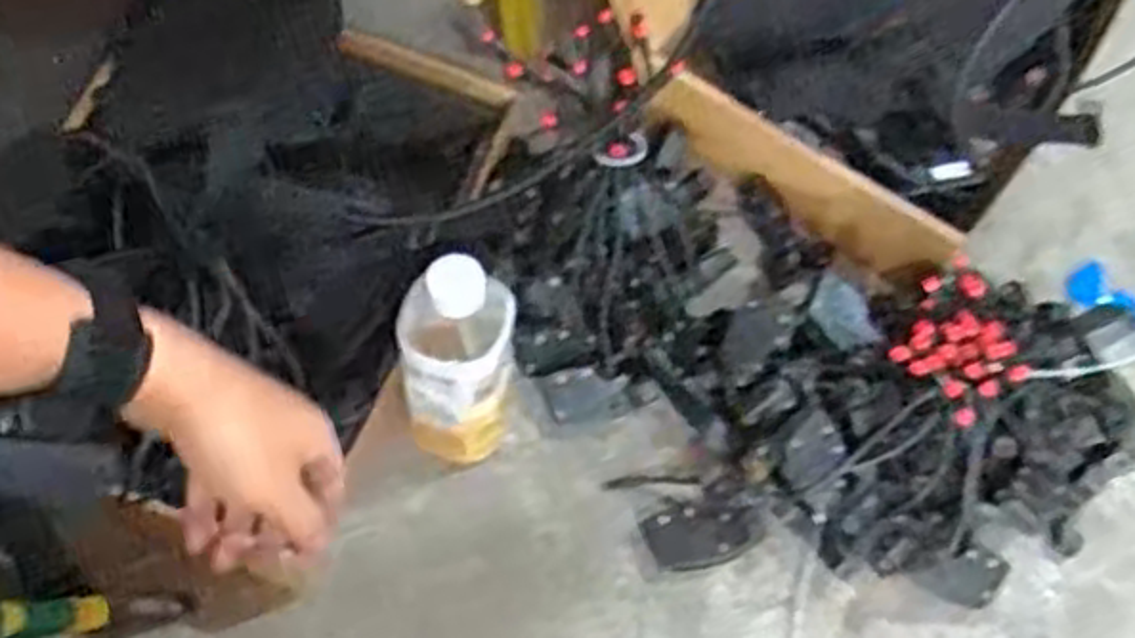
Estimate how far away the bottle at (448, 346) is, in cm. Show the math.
Endpoints: (458, 252), (449, 462)
Physical size ≈ 12.9 cm
Size in pixels = √((458 − 449)² + (462 − 252)²) = 210 px
Focal length ≈ 1200 px
Depth = focal length × physical size / size in pixels = 1200 × 12.9 / 210 = 73.7 cm
